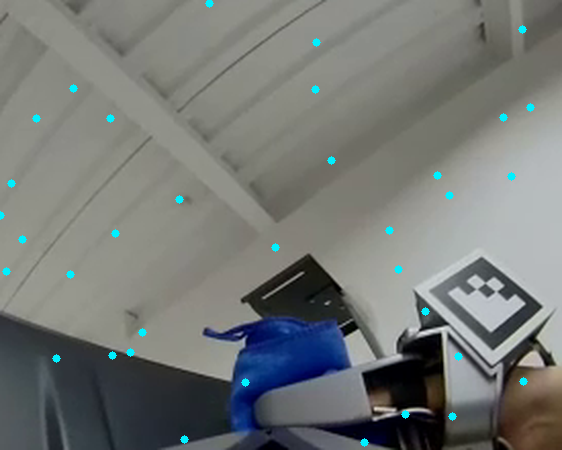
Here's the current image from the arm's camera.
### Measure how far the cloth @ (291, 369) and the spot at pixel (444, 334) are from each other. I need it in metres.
Approx. 0.09 metres.

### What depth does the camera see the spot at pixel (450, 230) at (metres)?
Approx. 1.13 metres.

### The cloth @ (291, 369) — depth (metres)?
Approx. 0.18 metres.

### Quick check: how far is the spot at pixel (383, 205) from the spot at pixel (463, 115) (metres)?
Approx. 0.67 metres.

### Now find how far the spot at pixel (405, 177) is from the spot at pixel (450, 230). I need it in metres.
Approx. 0.36 metres.

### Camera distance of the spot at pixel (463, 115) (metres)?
Approx. 1.45 metres.

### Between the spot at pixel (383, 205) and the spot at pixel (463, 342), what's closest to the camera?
The spot at pixel (463, 342).

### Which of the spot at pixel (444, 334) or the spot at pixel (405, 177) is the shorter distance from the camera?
The spot at pixel (444, 334).

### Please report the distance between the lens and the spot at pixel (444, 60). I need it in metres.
Approx. 1.48 metres.

